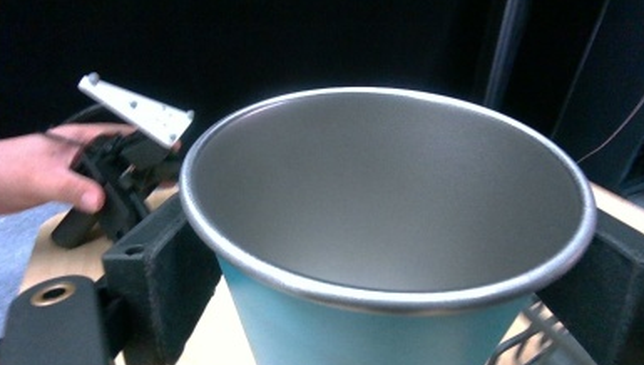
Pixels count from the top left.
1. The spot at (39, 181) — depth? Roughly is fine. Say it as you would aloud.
twenty-six centimetres
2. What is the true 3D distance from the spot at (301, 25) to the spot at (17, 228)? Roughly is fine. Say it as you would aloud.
one hundred eighteen centimetres
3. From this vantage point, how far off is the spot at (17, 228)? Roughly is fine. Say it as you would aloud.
one hundred twenty-seven centimetres
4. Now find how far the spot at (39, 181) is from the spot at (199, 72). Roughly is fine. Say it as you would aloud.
eighty centimetres
